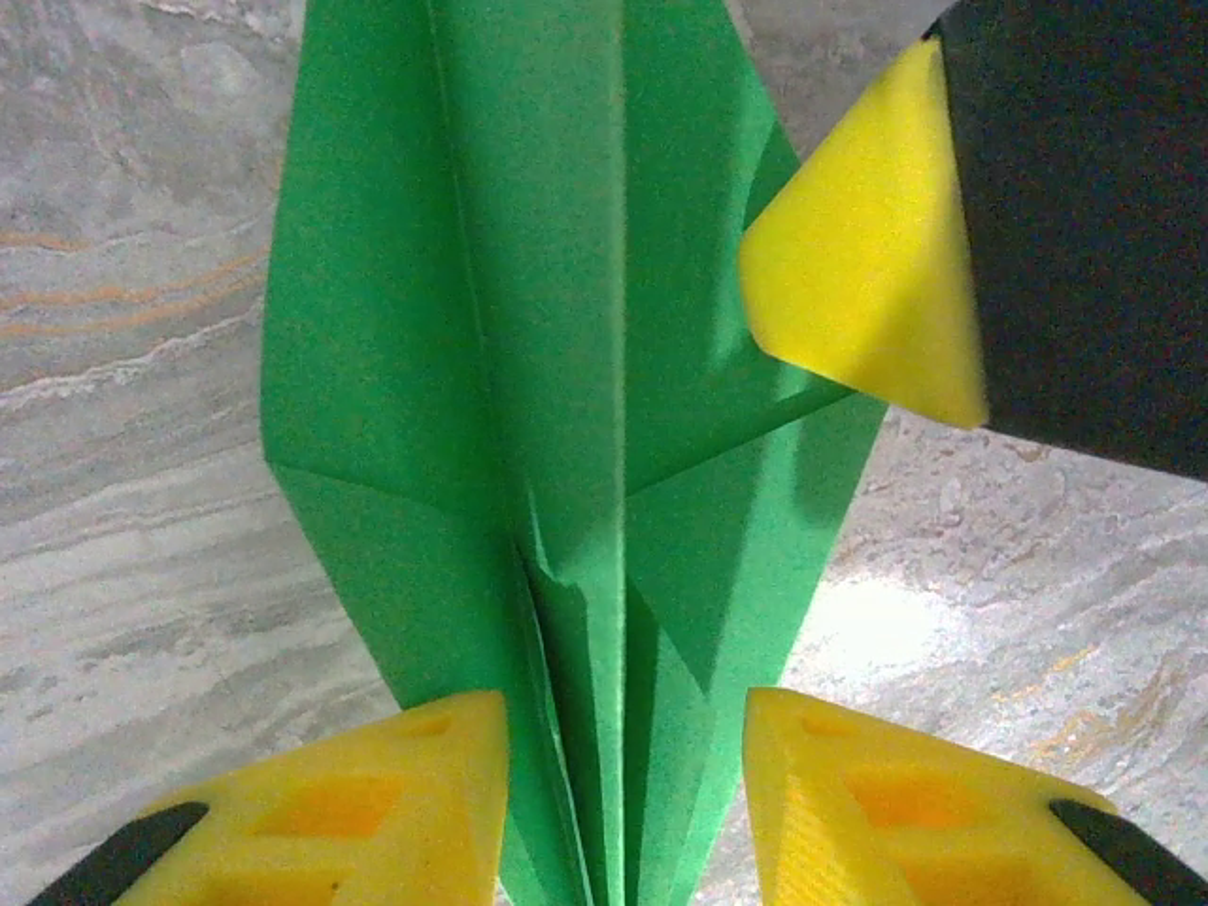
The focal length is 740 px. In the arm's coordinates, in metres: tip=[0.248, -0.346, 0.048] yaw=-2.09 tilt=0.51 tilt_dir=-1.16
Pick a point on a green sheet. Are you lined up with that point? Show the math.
Green sheet: pixel (569, 499)
Spot straight below the gripper: (623, 732)
Offset right in the image ≈ -0.008 m
Offset up in the image ≈ 0.030 m
Image right, in the arm's axes = (cos(yaw), sin(yaw)) = (cos(-2.09), sin(-2.09)) = (-0.496, -0.868)
Image up, in the arm's axes = (-sin(yaw), cos(yaw)) = (0.868, -0.496)
Move = offset right × image right + offset up × image up = -0.008 × (-0.496, -0.868) + 0.030 × (0.868, -0.496) = (0.030, -0.008) m
New position = tip + move = (0.248, -0.346) + (0.030, -0.008) = (0.278, -0.354) m
Length of the move = √(0.030² + (-0.008)²) = 0.031 m
Lined up (within 0.02 m)? 0.031 ≥ 0.02, so no
